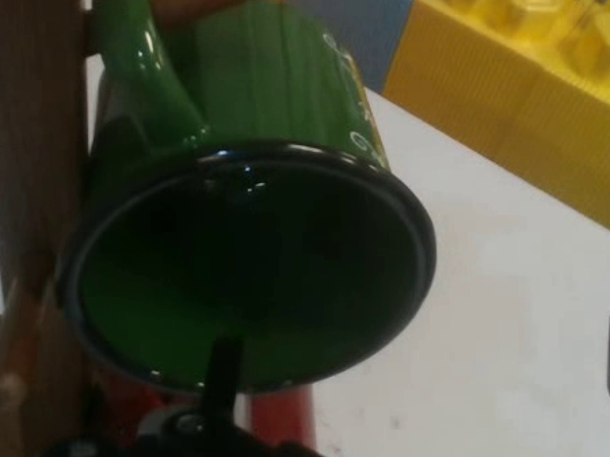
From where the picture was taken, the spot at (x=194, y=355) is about 0.235 metres away.
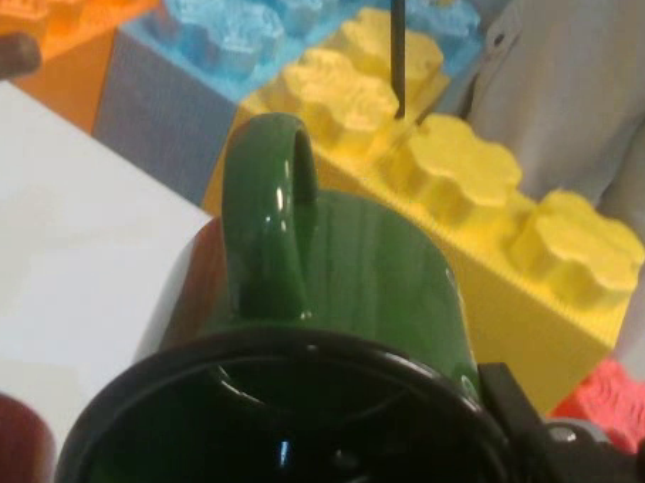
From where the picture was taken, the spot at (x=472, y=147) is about 0.949 metres away.
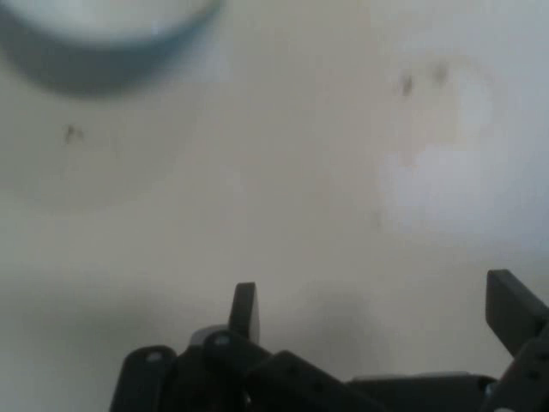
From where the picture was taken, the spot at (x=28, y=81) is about 0.307 metres away.
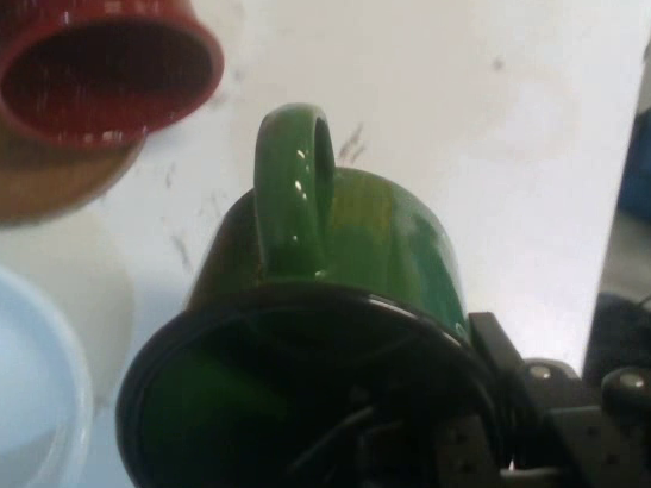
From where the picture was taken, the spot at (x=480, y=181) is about 0.407 metres away.
